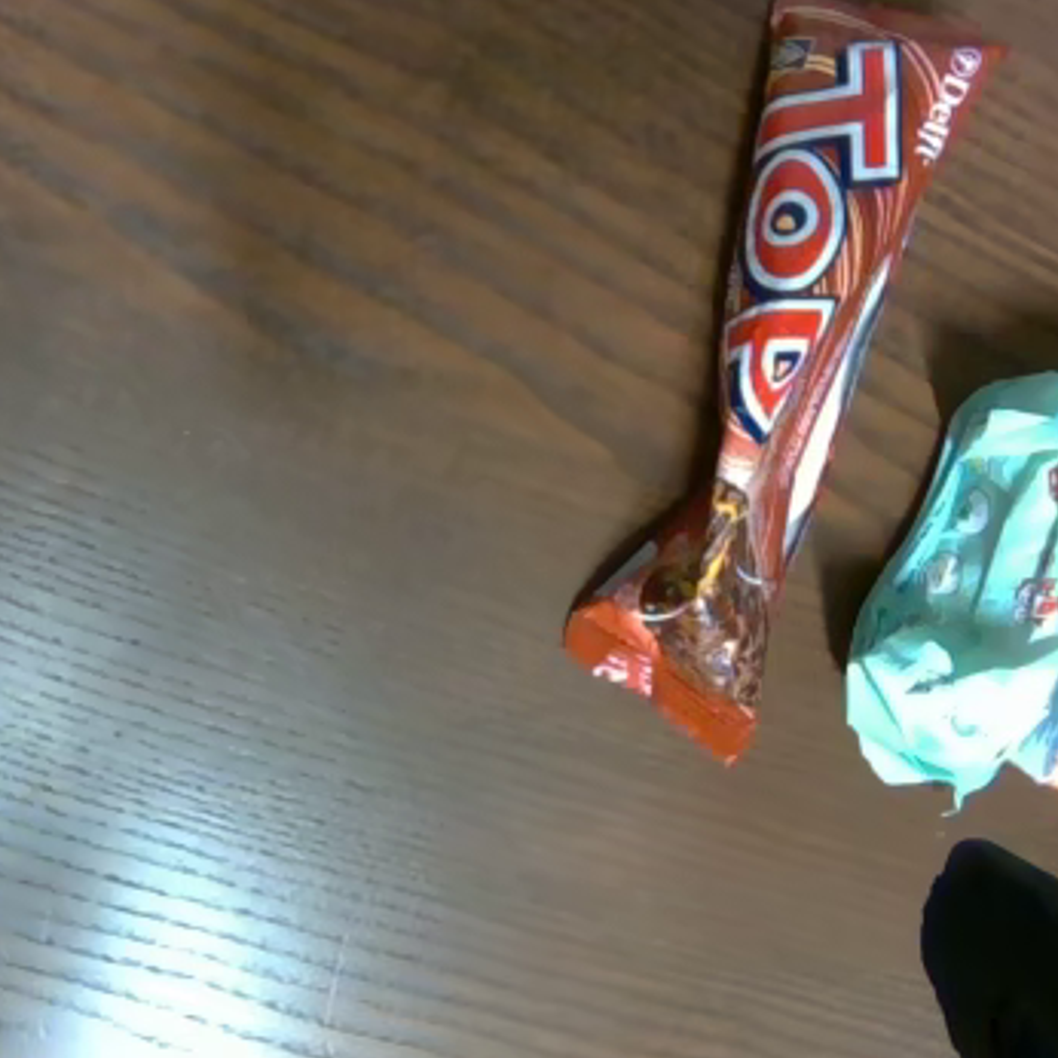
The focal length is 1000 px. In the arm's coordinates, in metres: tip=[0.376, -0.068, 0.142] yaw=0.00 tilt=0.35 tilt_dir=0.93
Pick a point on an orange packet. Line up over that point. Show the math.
Orange packet: at (876, 71)
Going straight down, the gripper lands at: (312, 573)
Offset right in the picture ≈ 0.120 m
Offset up in the picture ≈ 0.115 m
Picture right, in the arm's axes = (cos(yaw), sin(yaw)) = (cos(0.00), sin(0.00)) = (1.000, 0.000)
Picture up, in the arm's axes = (-sin(yaw), cos(yaw)) = (0.000, 1.000)
Move = offset right × picture right + offset up × picture up = 0.120 × (1.000, 0.000) + 0.115 × (0.000, 1.000) = (0.120, 0.115) m
Target = tip + move = (0.376, -0.068) + (0.120, 0.115) = (0.496, 0.047) m
Distance to move = √(0.120² + 0.115²) = 0.166 m
Lined up before moving (within 0.02 m)? 0.166 ≥ 0.02, so no
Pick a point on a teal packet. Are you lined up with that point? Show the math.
Teal packet: at (983, 600)
Going straight down, the gripper lands at: (312, 573)
Offset right in the picture ≈ 0.163 m
Offset up in the picture ≈ -0.005 m
Picture right, in the arm's axes = (cos(yaw), sin(yaw)) = (cos(0.00), sin(0.00)) = (1.000, 0.000)
Picture up, in the arm's axes = (-sin(yaw), cos(yaw)) = (0.000, 1.000)
Move = offset right × picture right + offset up × picture up = 0.163 × (1.000, 0.000) + (-0.005) × (0.000, 1.000) = (0.163, -0.005) m
Target = tip + move = (0.376, -0.068) + (0.163, -0.005) = (0.539, -0.073) m
Distance to move = √(0.163² + (-0.005)²) = 0.163 m
Lined up (within 0.02 m)? 0.163 ≥ 0.02, so no
